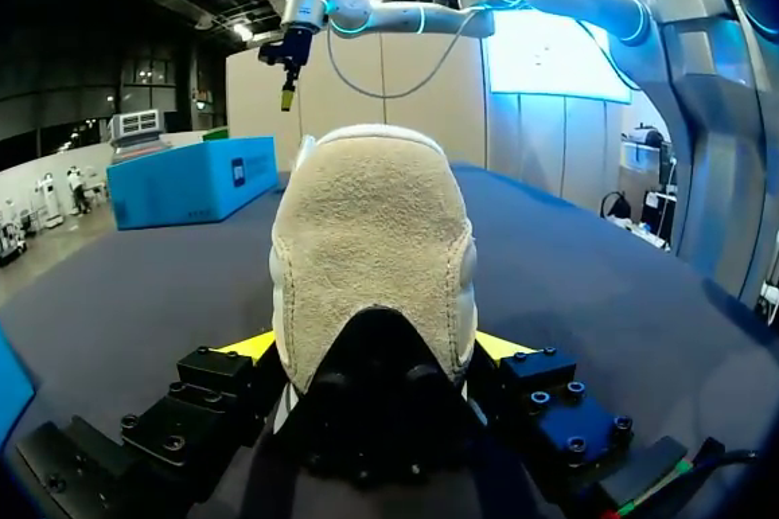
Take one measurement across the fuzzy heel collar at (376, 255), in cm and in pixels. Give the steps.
Physical span ≈ 7.2 cm
Edge pixels: (269, 261), (473, 251)
Apparent span = sqrt((473 - 269)^2 + (261 - 251)^2) = 204 px
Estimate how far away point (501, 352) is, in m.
0.089
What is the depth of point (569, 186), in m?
2.215
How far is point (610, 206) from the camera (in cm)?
208.0
